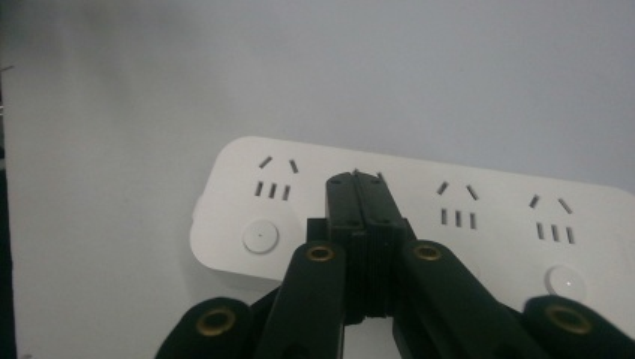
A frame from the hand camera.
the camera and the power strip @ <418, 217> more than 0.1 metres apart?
yes
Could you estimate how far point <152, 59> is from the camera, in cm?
Roughly 23.2 centimetres from the viewpoint.
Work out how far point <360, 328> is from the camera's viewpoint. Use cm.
Close to 14.9 centimetres.
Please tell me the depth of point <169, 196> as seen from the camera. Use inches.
It's about 7.2 inches away.
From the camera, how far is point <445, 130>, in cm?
I'd say 20.5 centimetres.
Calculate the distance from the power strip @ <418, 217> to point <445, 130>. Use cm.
That's roughly 8.6 centimetres.
